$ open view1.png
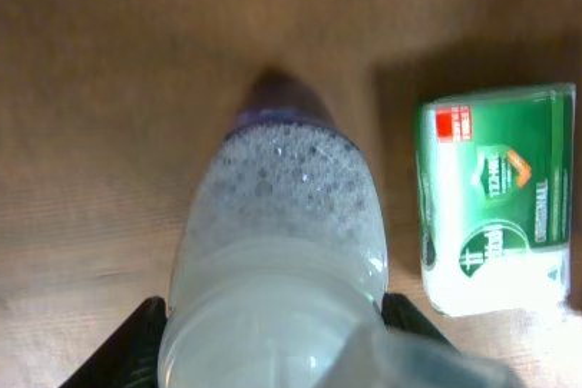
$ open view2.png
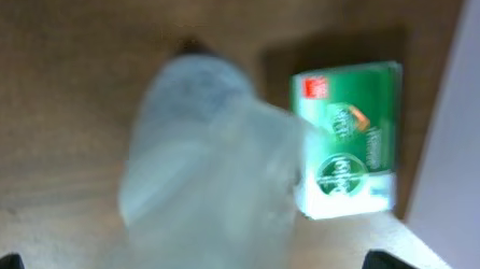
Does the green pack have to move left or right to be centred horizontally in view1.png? left
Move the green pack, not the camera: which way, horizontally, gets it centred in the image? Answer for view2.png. left
